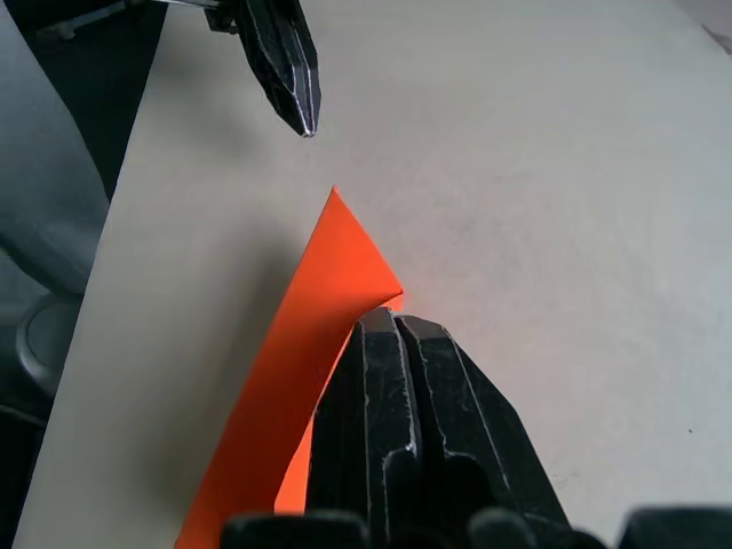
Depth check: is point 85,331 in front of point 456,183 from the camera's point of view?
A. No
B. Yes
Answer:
B. Yes
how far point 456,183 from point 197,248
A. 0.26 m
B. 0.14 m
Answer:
B. 0.14 m
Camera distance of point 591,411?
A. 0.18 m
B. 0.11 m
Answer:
A. 0.18 m
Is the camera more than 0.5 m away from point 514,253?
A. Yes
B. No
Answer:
B. No
